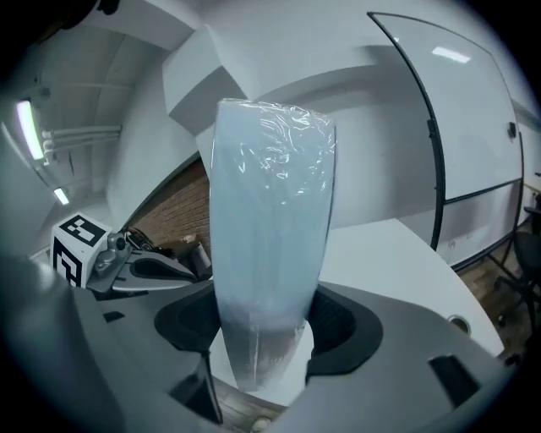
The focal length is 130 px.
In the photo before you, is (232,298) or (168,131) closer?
(232,298)

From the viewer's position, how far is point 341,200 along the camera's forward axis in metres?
0.675

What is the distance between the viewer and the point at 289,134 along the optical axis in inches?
2.02

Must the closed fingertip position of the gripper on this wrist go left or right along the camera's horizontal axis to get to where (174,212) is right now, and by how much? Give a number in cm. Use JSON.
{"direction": "left", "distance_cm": 106.0}

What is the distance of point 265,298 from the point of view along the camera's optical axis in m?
0.063

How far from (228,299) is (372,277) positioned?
397 millimetres

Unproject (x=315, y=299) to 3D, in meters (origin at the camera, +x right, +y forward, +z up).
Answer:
(0.028, 0.068, -0.050)

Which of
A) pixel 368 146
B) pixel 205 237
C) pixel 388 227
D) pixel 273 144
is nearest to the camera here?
pixel 273 144

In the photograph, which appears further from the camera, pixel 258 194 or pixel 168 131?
pixel 168 131

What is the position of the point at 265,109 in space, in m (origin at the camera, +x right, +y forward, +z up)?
(-0.002, 0.049, 0.050)

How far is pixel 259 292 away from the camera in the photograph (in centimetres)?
6.1

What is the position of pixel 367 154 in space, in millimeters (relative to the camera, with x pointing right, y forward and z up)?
(519, 541, 340)

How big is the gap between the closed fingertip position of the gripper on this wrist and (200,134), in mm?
849

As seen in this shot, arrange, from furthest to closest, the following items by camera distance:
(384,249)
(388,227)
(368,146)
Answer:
(368,146)
(388,227)
(384,249)

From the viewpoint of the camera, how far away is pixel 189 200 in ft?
3.571

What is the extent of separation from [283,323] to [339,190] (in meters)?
0.740

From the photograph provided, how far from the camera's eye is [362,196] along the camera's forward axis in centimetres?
62.7

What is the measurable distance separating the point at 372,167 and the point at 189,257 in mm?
1494

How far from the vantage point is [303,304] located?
68mm

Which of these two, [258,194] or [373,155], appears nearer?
[258,194]

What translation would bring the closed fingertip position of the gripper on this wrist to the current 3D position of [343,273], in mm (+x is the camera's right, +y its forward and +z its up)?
(228, 227, -113)

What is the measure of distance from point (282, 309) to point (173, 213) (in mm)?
1618

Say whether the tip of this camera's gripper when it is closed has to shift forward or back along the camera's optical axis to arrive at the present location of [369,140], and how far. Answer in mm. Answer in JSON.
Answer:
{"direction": "forward", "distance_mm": 404}

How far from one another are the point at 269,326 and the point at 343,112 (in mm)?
853

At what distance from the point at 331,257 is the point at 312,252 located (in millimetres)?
414

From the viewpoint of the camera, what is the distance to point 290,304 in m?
0.067

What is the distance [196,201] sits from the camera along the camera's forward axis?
3.484 ft
